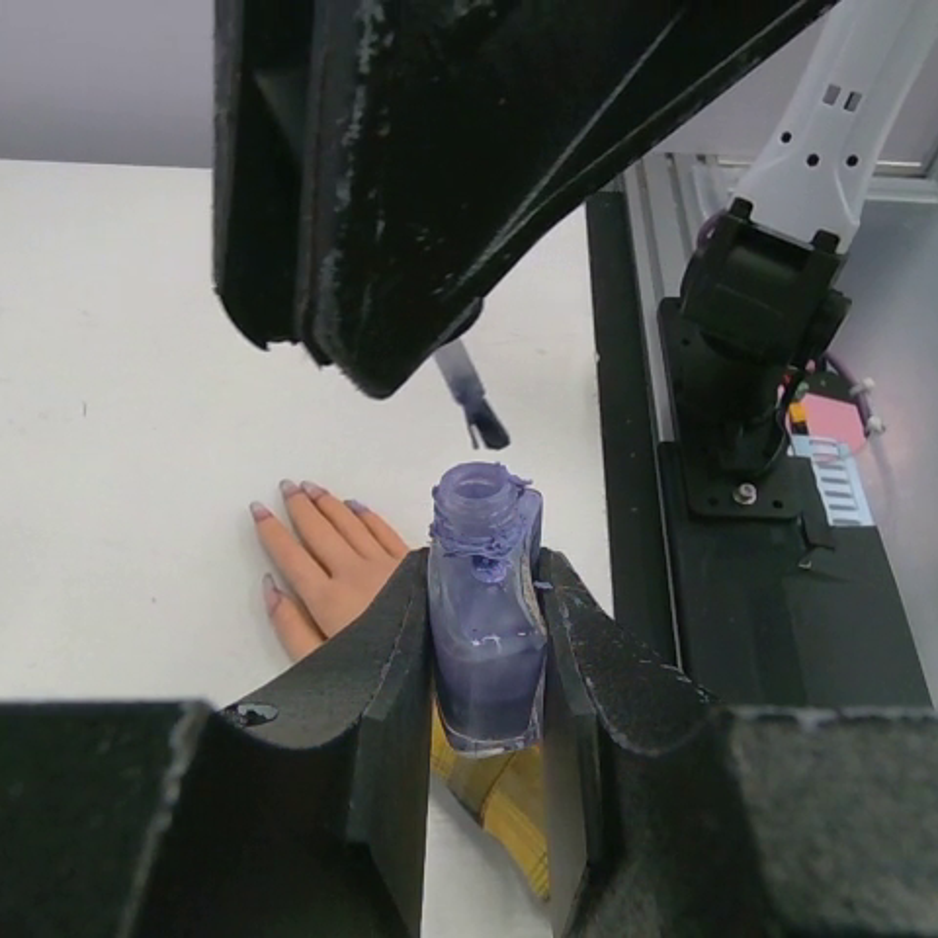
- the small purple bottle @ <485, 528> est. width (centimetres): 1.7
